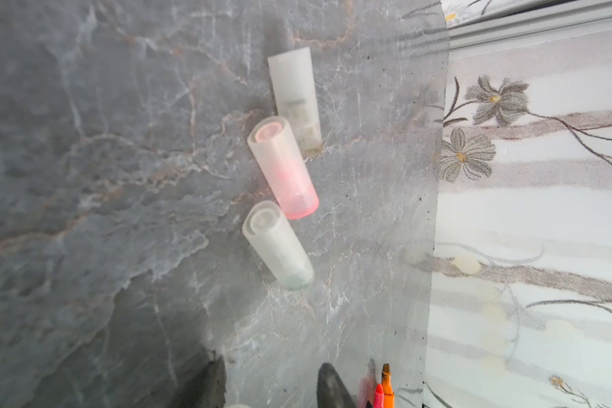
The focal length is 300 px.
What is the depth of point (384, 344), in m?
0.289
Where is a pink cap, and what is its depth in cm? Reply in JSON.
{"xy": [273, 144], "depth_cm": 9.7}
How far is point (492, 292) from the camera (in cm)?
57.6
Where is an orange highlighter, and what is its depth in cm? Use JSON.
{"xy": [385, 372], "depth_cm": 27.1}
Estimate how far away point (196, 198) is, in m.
0.086
